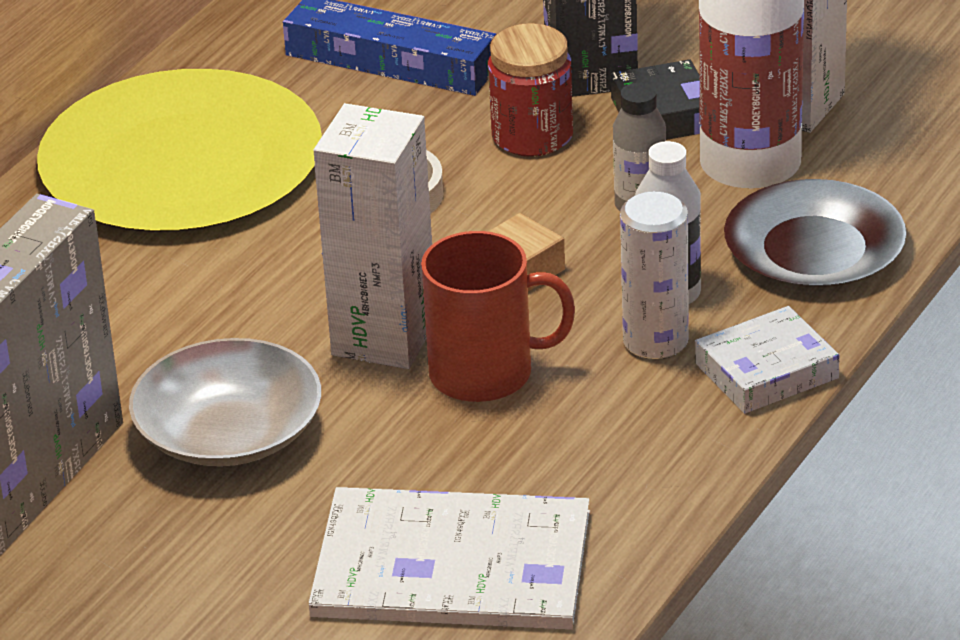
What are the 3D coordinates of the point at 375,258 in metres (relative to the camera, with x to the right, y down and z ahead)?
(-0.083, -0.049, 2.692)

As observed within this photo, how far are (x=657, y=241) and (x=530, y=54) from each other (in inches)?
12.84

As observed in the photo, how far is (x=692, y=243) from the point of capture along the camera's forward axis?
2.771 m

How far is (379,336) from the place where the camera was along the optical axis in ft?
8.989

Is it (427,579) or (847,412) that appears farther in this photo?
(847,412)

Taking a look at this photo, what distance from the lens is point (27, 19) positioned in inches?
116.59

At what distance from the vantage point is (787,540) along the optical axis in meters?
3.564

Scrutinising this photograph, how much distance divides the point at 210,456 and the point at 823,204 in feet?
1.982

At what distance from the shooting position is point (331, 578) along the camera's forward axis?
2.534 m

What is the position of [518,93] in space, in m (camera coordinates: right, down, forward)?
(0.033, -0.195, 2.940)

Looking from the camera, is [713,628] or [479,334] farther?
[713,628]

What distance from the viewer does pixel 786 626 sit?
3458 mm

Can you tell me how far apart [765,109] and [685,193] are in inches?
6.95

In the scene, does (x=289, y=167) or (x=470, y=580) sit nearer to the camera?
(x=470, y=580)

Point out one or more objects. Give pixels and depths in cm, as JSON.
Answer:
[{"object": "book", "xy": [451, 558], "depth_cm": 254.6}, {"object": "box", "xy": [389, 44], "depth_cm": 307.2}]

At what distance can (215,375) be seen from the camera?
8.973 feet

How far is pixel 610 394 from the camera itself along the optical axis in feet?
8.906

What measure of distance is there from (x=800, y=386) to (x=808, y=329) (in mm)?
54
